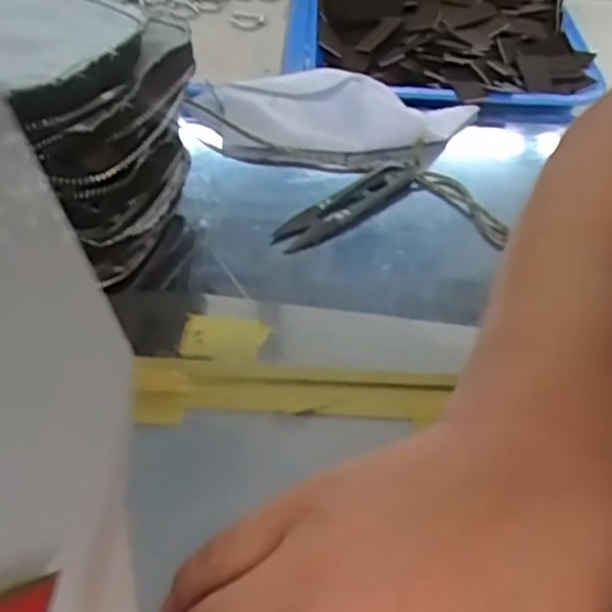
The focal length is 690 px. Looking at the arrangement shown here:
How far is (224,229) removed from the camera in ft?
1.271

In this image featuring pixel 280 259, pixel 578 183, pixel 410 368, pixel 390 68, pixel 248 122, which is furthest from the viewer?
pixel 390 68

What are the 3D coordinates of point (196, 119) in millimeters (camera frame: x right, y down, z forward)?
(-70, -120, 446)

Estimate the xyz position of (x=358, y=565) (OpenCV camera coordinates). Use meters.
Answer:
(0.014, 0.069, 0.182)

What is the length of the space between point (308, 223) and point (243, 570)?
0.226 meters

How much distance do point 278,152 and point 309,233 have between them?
0.247 feet

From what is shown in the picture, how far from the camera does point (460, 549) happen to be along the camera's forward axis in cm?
18.1

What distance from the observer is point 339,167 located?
427 mm

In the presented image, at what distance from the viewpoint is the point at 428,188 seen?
415 millimetres

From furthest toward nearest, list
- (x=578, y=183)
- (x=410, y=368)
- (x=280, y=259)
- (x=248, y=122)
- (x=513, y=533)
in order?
(x=248, y=122), (x=280, y=259), (x=410, y=368), (x=578, y=183), (x=513, y=533)

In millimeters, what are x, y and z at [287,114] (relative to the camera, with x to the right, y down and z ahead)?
(-12, -124, 447)

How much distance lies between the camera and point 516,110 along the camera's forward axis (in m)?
0.471

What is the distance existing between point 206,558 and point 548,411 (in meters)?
0.114

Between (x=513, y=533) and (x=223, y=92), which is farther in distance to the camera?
(x=223, y=92)

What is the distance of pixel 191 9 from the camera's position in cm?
59.2

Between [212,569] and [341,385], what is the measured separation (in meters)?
0.121

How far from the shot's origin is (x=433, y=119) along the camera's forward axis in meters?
0.455

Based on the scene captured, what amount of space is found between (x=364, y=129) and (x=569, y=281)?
0.232 meters

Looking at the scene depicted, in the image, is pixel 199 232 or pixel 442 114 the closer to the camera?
pixel 199 232

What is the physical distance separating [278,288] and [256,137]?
0.127 meters

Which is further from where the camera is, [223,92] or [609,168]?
[223,92]

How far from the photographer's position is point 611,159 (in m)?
0.292

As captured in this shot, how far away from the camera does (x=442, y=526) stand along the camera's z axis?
18.5cm
